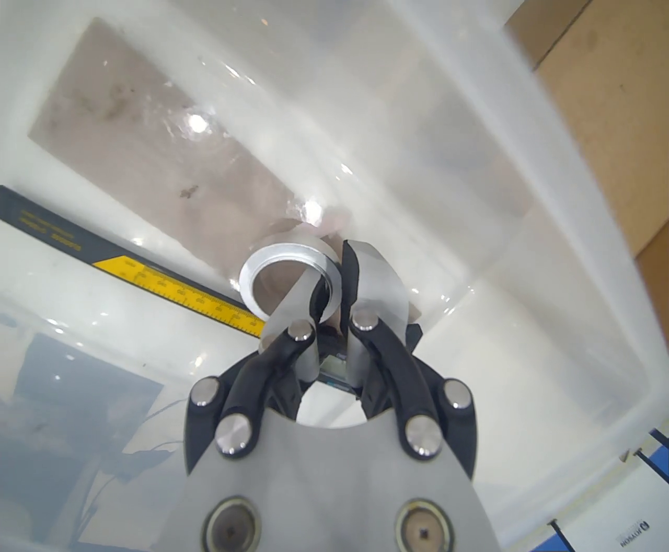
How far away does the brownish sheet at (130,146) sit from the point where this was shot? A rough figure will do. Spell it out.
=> four inches
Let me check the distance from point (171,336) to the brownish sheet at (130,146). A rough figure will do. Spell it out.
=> four inches
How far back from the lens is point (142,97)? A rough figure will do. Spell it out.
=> four inches
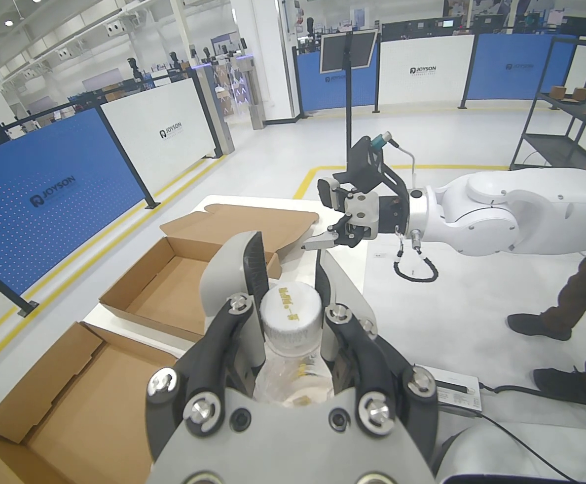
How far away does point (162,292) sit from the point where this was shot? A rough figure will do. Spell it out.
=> twenty-one inches
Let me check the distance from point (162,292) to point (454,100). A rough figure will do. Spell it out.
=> one hundred ninety-three inches
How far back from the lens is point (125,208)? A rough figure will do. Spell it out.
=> ninety-four inches
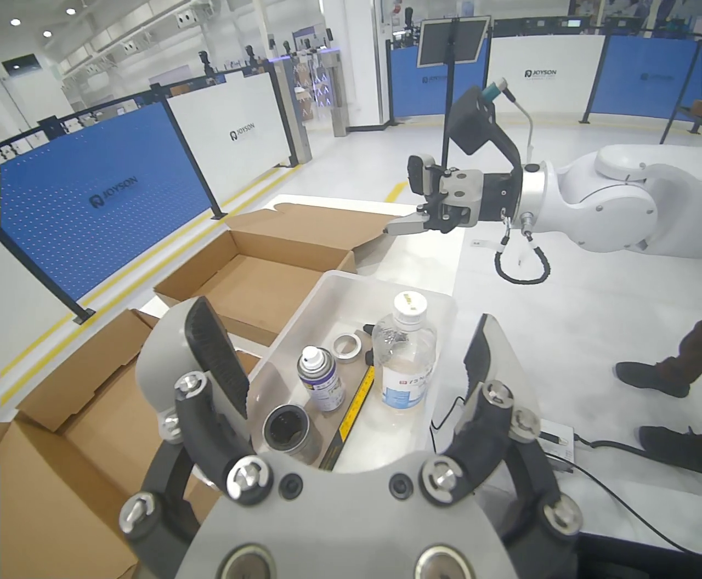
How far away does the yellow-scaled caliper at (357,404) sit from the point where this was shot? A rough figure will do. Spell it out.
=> fourteen inches
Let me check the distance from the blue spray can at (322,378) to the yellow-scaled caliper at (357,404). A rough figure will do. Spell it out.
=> three inches
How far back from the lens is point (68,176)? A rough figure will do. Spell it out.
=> sixty-three inches
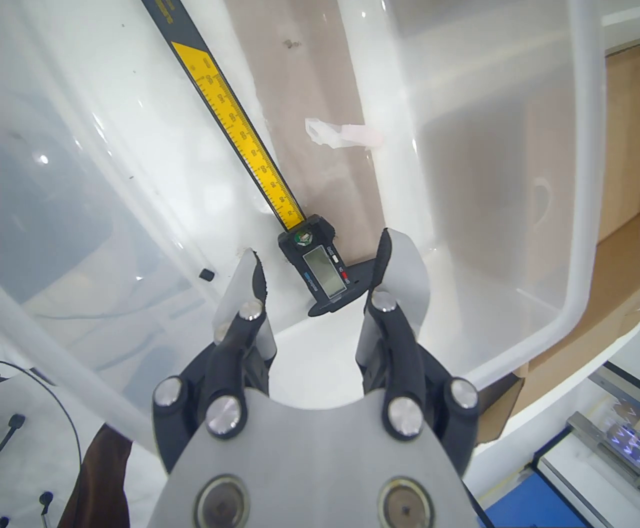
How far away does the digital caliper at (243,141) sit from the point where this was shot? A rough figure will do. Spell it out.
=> five inches
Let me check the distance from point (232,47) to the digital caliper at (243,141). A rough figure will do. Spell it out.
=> two inches
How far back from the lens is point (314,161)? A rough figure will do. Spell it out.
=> six inches
